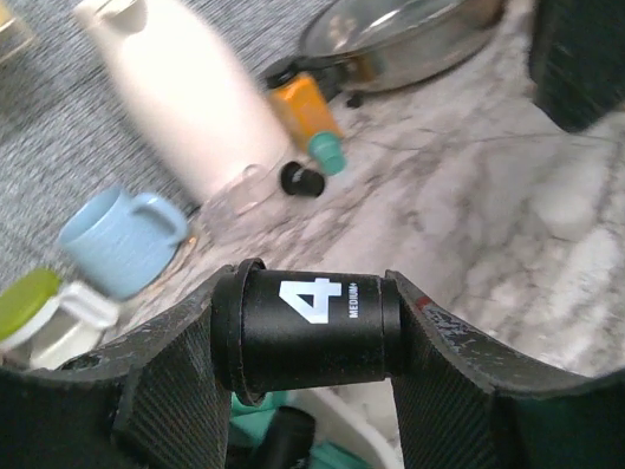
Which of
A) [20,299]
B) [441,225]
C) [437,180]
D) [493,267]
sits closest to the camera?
[493,267]

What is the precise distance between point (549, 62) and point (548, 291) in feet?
0.688

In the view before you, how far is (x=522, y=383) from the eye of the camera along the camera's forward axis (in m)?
0.063

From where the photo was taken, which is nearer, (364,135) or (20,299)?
(20,299)

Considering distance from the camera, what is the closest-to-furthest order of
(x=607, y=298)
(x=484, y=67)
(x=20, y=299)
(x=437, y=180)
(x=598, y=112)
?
(x=598, y=112)
(x=607, y=298)
(x=437, y=180)
(x=20, y=299)
(x=484, y=67)

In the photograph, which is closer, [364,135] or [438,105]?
[438,105]

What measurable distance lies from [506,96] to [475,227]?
17.2 cm

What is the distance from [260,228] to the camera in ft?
1.579

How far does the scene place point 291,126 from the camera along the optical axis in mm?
515

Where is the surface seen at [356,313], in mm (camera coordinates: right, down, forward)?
(11, 19, 114)

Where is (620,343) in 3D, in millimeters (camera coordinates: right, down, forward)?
(161, 57, 239)

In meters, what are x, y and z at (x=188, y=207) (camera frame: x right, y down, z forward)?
(-0.158, -0.035, 0.591)

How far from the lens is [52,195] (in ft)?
1.774

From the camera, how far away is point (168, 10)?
1.369ft

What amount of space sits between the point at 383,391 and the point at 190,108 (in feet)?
1.029

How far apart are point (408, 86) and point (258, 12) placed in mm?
232

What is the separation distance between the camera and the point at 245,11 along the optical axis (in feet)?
1.963

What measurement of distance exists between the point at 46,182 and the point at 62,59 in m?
0.140

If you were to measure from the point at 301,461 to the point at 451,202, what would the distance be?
22.6 centimetres

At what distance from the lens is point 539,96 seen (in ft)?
0.361

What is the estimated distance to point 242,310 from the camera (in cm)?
11.4

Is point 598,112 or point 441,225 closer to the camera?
point 598,112

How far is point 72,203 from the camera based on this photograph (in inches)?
21.84
